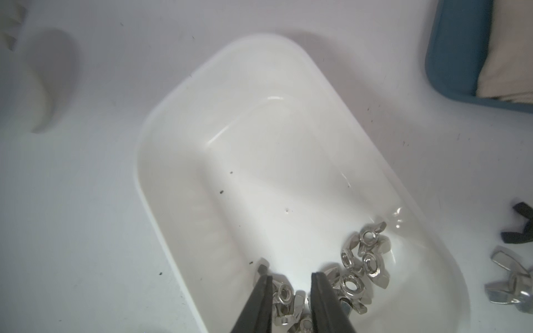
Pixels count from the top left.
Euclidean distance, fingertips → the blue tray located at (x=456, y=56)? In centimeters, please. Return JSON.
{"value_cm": 23.0}
